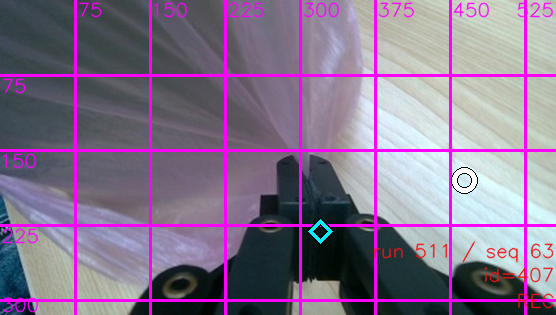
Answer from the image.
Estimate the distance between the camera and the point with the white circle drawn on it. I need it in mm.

140mm

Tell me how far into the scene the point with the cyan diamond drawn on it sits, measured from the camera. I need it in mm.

78mm

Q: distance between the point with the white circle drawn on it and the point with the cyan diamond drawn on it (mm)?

102mm

